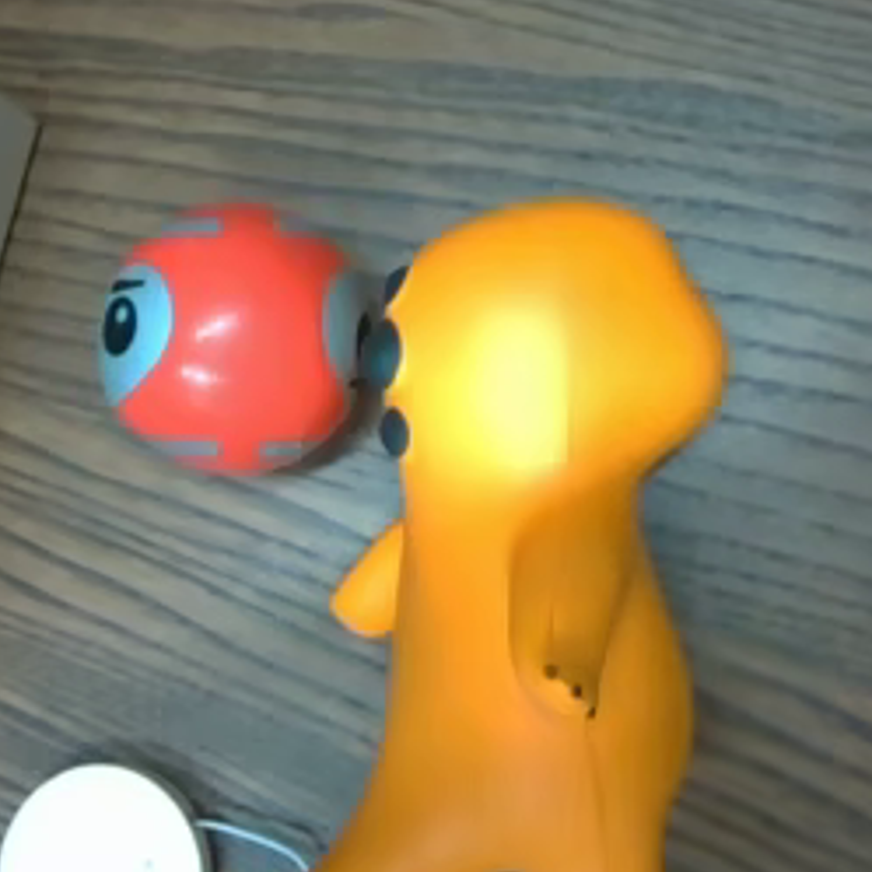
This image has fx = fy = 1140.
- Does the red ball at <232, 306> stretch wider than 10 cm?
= No
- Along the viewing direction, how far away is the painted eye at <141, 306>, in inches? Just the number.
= 9.0
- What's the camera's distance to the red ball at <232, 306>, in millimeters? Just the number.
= 225
